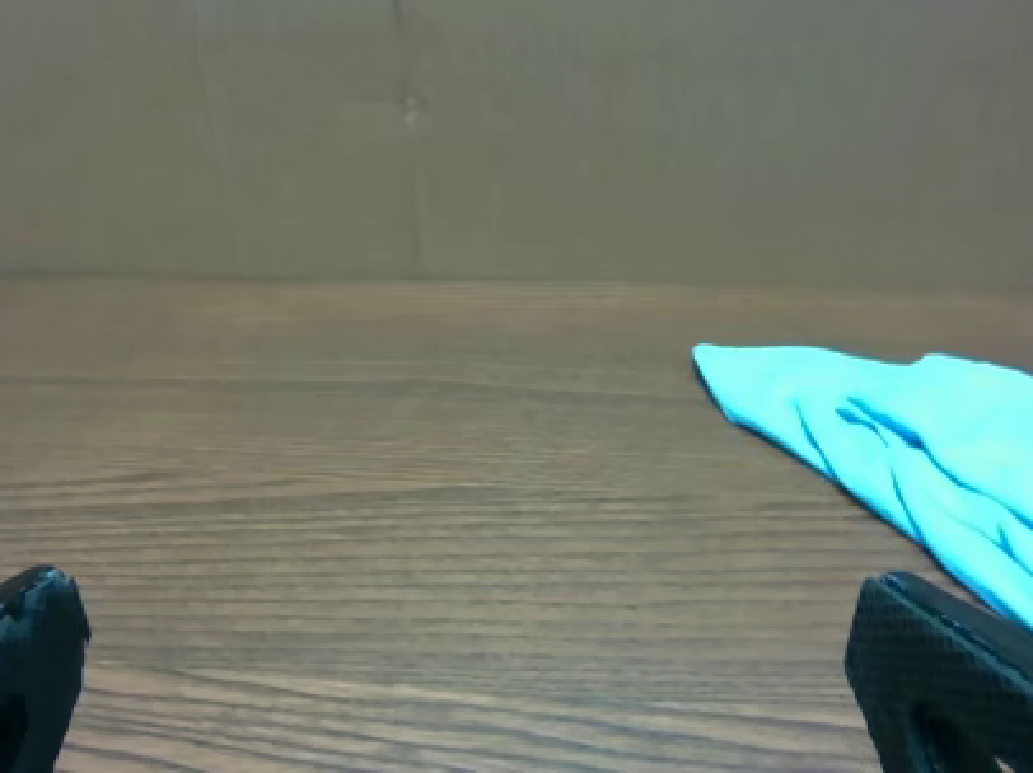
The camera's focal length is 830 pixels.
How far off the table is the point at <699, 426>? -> ~0.0 centimeters
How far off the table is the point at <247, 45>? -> ~17.9 centimeters
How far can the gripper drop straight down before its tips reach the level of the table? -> ~18.4 centimeters
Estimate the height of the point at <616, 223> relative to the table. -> ~4.5 centimeters
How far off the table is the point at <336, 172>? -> ~8.5 centimeters
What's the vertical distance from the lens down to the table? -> ~25.7 centimeters
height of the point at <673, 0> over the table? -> ~20.0 centimeters
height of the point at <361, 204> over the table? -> ~6.0 centimeters
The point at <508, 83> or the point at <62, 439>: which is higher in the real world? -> the point at <508, 83>
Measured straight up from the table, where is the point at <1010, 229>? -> ~4.3 centimeters
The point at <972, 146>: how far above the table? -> ~10.2 centimeters
